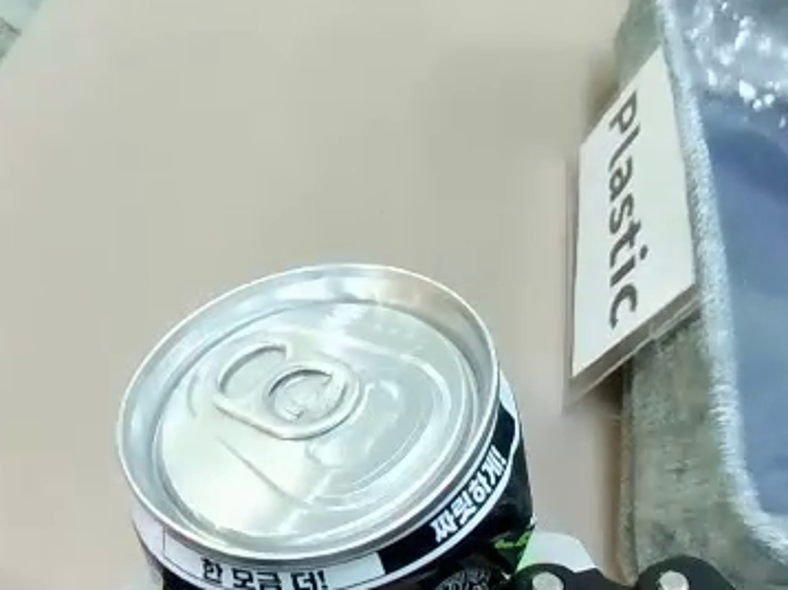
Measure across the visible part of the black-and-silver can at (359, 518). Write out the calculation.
Actual size ≈ 5.5 cm
Opposite edges: (145, 551), (529, 493)
Apparent size = √((529 - 145)² + (551 - 493)²) = 388 px
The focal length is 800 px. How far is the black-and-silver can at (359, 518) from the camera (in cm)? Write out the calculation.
Distance from the camera = focal length · actual size / apparent size = 800 · 5.5 / 388 = 11.3 cm
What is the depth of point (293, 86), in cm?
36.6
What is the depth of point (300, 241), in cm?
31.6
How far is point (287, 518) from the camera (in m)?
0.102
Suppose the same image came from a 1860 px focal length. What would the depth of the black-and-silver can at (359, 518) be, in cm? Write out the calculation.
Distance from the camera = focal length · actual size / apparent size = 1860 · 5.5 / 388 = 26.4 cm
